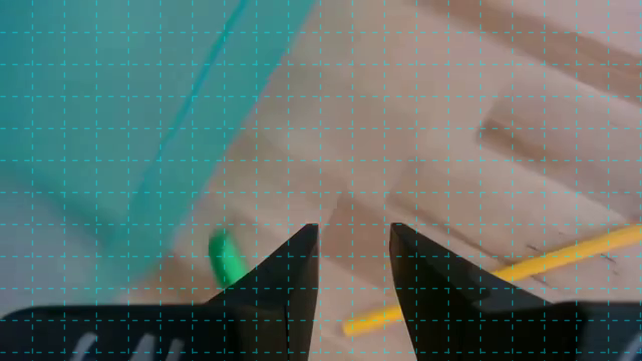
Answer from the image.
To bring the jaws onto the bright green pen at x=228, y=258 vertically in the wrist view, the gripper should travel 2 in down.
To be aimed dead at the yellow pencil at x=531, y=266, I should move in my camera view down.
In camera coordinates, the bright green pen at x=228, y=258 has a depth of 7 in.
